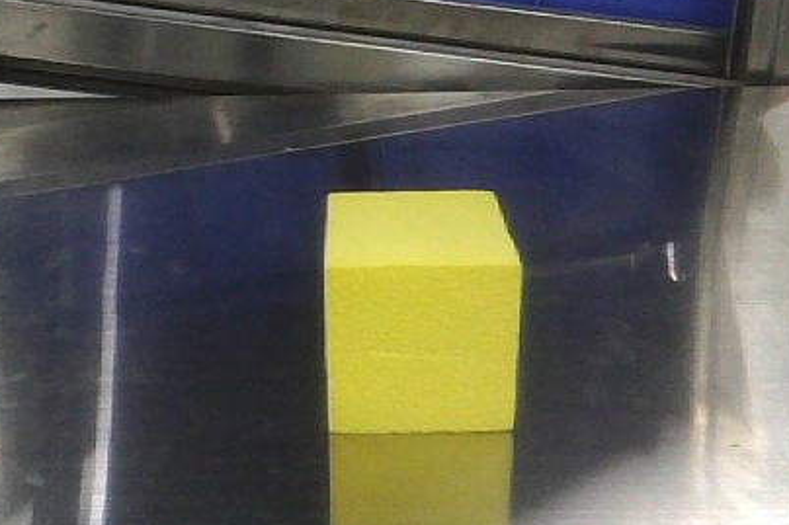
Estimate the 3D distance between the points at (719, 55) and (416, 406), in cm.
51.1
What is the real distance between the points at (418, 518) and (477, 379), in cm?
5.6
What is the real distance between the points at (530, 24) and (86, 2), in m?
0.323
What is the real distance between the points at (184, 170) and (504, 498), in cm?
48.0
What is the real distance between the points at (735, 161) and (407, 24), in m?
0.260
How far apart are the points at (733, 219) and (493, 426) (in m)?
0.480
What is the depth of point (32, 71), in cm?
74.3
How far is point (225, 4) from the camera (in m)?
0.695
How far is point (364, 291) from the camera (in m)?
0.290
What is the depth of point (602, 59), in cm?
70.7
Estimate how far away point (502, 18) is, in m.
0.703
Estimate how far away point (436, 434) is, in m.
0.307
